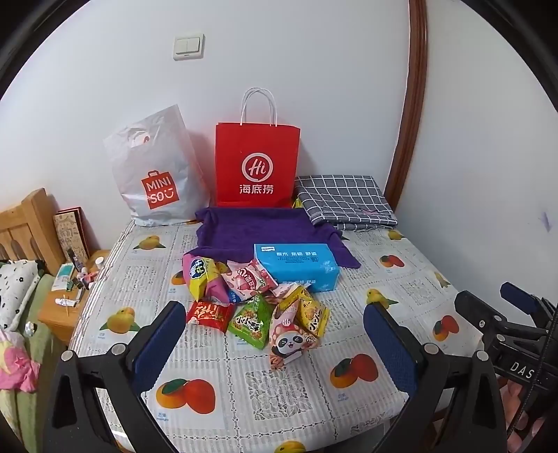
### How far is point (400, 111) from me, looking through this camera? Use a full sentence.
The estimated depth of point (400, 111) from the camera is 62.1 cm.

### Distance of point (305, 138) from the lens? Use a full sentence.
The distance from the camera to point (305, 138) is 64.7 cm.

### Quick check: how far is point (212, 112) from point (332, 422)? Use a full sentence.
The segment joining point (212, 112) and point (332, 422) has a length of 75.2 cm.

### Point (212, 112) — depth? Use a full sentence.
From the lens, point (212, 112) is about 53.0 cm away.

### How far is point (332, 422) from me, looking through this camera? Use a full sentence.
Point (332, 422) has a depth from the camera of 20.0 cm.

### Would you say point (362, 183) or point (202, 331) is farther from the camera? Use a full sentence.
Of point (362, 183) and point (202, 331), the one farther from the camera is point (362, 183).

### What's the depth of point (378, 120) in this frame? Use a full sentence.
From the look of it, point (378, 120) is 64.0 cm from the camera.

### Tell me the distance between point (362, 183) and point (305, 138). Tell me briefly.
Straight-line distance, point (362, 183) to point (305, 138): 28.0 cm.

